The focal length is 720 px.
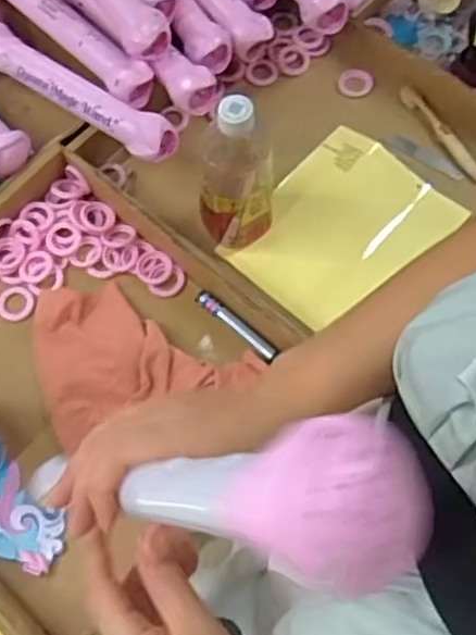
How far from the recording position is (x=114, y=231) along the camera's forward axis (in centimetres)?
75.5

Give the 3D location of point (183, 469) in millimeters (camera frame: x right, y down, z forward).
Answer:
(-25, 66, 314)

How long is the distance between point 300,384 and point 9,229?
453 millimetres

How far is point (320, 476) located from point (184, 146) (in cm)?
64.1

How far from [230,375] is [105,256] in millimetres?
186

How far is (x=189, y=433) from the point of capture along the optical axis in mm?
356

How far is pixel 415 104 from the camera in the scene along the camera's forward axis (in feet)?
2.701

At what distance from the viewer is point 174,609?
0.358 m

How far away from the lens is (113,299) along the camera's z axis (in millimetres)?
727

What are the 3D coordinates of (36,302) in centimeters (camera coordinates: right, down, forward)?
(-20.8, -1.5, 71.9)

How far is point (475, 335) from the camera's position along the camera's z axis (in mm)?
301

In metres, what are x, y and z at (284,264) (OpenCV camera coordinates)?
(0.045, -0.054, 0.747)

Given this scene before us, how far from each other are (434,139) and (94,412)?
472 millimetres

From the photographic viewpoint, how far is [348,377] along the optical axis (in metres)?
0.397

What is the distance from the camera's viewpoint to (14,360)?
70.4 centimetres

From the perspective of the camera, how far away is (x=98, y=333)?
2.284 ft

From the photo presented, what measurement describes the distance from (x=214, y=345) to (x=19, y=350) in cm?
19.7
